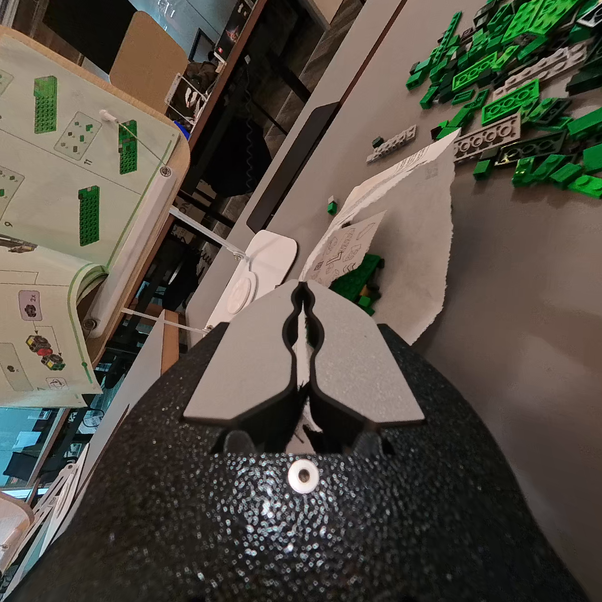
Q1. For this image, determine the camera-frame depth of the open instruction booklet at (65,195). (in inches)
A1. 10.7 inches

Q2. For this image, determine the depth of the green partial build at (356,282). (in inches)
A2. 7.4 inches

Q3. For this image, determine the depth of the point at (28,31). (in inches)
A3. 96.6 inches

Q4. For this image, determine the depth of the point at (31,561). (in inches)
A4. 26.3 inches

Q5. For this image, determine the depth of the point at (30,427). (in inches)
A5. 141.4 inches

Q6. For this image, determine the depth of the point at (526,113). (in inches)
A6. 6.6 inches

